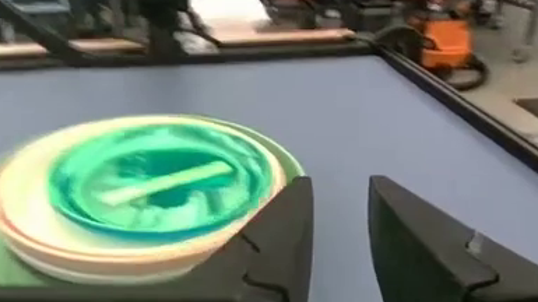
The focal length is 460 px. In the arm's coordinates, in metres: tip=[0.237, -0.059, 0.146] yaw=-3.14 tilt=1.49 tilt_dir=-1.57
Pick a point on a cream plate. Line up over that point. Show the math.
Cream plate: at (27, 232)
Where the gripper would land: below the image
Offset right in the image ≈ -0.148 m
Offset up in the image ≈ 0.095 m
Image right, in the arm's axes = (cos(yaw), sin(yaw)) = (cos(-3.14), sin(-3.14)) = (-1.000, -0.002)
Image up, in the arm's axes = (-sin(yaw), cos(yaw)) = (0.002, -1.000)
Move = offset right × image right + offset up × image up = -0.148 × (-1.000, -0.002) + 0.095 × (0.002, -1.000) = (0.148, -0.095) m
Target = tip + move = (0.237, -0.059) + (0.148, -0.095) = (0.385, -0.154) m
Distance to move = √(0.148² + (-0.095)²) = 0.176 m
Lined up before moving (within 0.02 m)? 0.176 ≥ 0.02, so no
